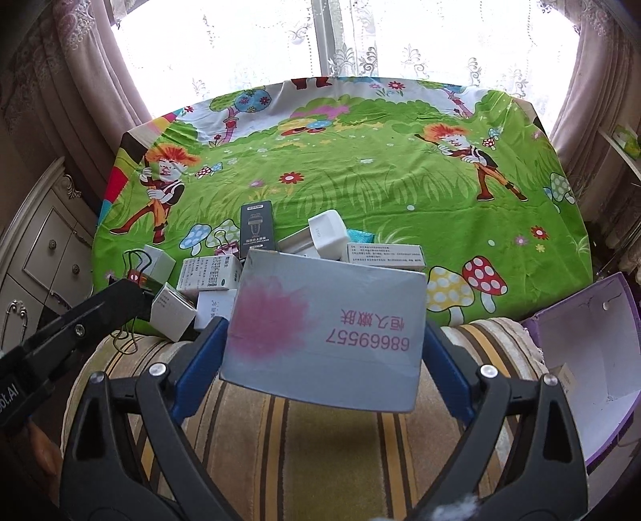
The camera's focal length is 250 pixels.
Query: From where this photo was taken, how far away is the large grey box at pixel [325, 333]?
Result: 9.8 centimetres.
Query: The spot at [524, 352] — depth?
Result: 13.9 centimetres.
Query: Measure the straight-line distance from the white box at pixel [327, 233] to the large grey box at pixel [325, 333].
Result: 15.9 centimetres.
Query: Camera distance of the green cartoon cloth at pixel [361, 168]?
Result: 37.7 centimetres.
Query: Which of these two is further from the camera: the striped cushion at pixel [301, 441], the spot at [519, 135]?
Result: The spot at [519, 135].
